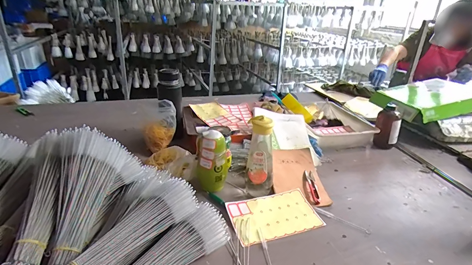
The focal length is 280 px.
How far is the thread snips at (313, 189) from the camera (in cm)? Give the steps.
Edge pixels: (307, 170), (317, 205)
Real span ≈ 9.3 cm
Span in pixels = √((317 - 307)² + (205 - 170)²) = 36 px
Distance = focal length × real span / span in pixels = 280 × 9.3 / 36 = 72.3 cm
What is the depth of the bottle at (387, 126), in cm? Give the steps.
Edge pixels: (392, 103), (383, 149)
Real span ≈ 16.8 cm
Span in pixels = √((392 - 383)² + (149 - 103)²) = 47 px
Distance = focal length × real span / span in pixels = 280 × 16.8 / 47 = 100.1 cm
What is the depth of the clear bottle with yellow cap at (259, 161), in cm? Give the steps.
Edge pixels: (260, 115), (258, 197)
Real span ≈ 20.1 cm
Span in pixels = √((260 - 258)² + (197 - 115)²) = 82 px
Distance = focal length × real span / span in pixels = 280 × 20.1 / 82 = 68.6 cm
